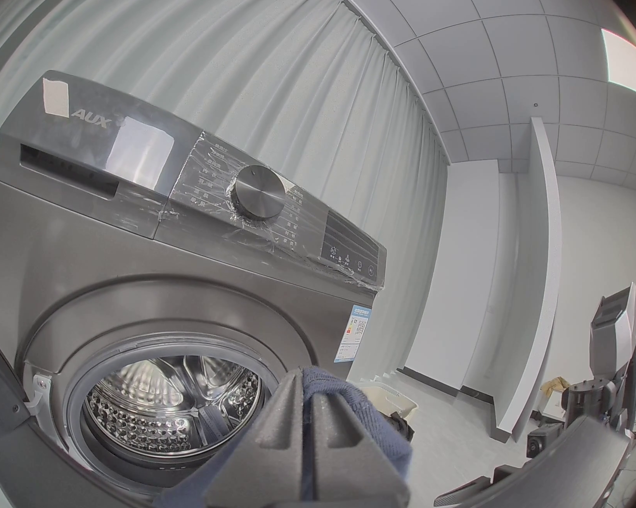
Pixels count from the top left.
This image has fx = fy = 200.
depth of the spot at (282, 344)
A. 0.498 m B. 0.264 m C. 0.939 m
B.
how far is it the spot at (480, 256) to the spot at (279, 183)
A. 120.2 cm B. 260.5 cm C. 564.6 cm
B.
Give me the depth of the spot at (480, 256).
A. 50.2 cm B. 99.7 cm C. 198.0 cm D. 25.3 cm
C.
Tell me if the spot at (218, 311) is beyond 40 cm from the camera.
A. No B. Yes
A.
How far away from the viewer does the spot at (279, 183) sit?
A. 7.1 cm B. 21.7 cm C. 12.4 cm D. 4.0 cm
B.
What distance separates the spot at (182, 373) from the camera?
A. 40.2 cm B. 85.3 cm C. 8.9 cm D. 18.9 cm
A.
